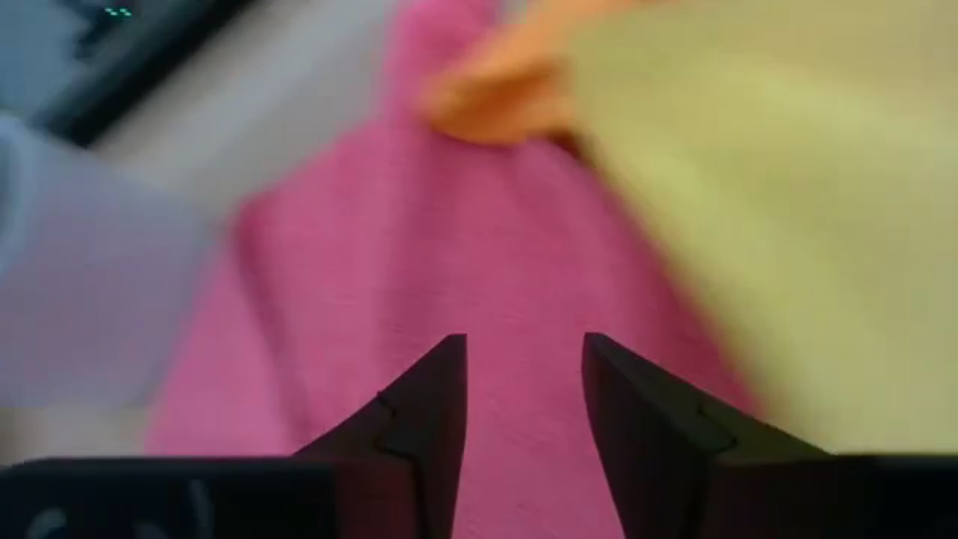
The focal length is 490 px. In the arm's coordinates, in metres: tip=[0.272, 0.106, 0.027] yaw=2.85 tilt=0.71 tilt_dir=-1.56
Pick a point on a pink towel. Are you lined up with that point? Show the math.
Pink towel: pixel (427, 237)
Where the gripper would land if lowered vertically: (549, 376)
Offset right in the image ~ -0.039 m
Offset up in the image ~ 0.047 m
Image right, in the arm's axes = (cos(yaw), sin(yaw)) = (cos(2.85), sin(2.85)) = (-0.958, 0.287)
Image up, in the arm's axes = (-sin(yaw), cos(yaw)) = (-0.287, -0.958)
Move = offset right * image right + offset up * image up = -0.039 * (-0.958, 0.287) + 0.047 * (-0.287, -0.958) = (0.024, -0.056) m
Goal = tip + move = (0.272, 0.106) + (0.024, -0.056) = (0.296, 0.050) m
Distance to move = sqrt(0.024**2 + (-0.056)**2) = 0.061 m
Lined up (within 0.02 m)? 0.061 >= 0.02, so no
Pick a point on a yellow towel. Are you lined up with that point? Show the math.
Yellow towel: pixel (767, 107)
Where the gripper would land if lowered vertically: (549, 376)
Offset right in the image ~ 0.063 m
Offset up in the image ~ 0.064 m
Image right, in the arm's axes = (cos(yaw), sin(yaw)) = (cos(2.85), sin(2.85)) = (-0.958, 0.287)
Image up, in the arm's axes = (-sin(yaw), cos(yaw)) = (-0.287, -0.958)
Move = offset right * image right + offset up * image up = 0.063 * (-0.958, 0.287) + 0.064 * (-0.287, -0.958) = (-0.079, -0.043) m
Goal = tip + move = (0.272, 0.106) + (-0.079, -0.043) = (0.193, 0.063) m
Distance to move = sqrt((-0.079)**2 + (-0.043)**2) = 0.090 m
Lined up (within 0.02 m)? 0.090 >= 0.02, so no
